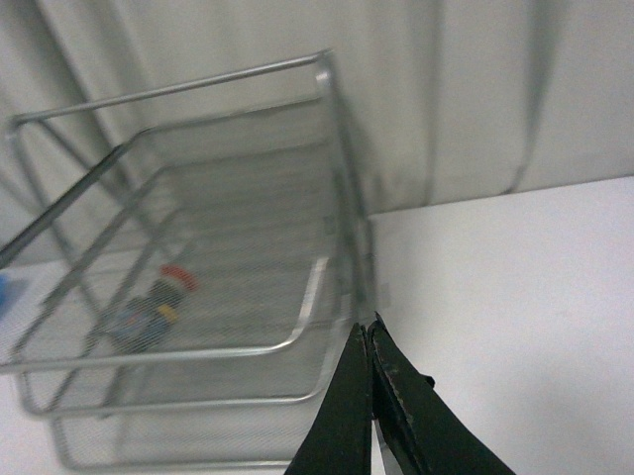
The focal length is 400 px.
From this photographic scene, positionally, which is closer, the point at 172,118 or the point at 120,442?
the point at 120,442

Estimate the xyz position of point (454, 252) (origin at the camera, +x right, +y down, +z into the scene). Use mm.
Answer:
(154, 12, 443)

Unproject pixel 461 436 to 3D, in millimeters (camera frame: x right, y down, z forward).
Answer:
(23, 31, 63)

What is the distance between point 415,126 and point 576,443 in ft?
1.143

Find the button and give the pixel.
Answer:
(154, 302)

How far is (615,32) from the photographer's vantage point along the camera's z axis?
1.262ft

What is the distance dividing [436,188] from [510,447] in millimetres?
332

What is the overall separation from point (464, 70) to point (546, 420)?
34.3 cm

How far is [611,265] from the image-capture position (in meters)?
0.389

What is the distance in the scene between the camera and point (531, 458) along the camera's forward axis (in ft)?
0.916

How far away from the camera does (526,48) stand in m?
0.401

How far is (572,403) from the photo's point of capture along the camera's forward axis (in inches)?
11.84

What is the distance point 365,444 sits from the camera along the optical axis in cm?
6.2

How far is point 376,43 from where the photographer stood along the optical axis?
1.331 ft

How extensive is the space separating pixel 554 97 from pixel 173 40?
1.375ft

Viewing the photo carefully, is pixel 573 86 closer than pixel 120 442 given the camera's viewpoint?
No

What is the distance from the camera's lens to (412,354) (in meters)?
0.358

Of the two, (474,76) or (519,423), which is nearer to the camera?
(519,423)
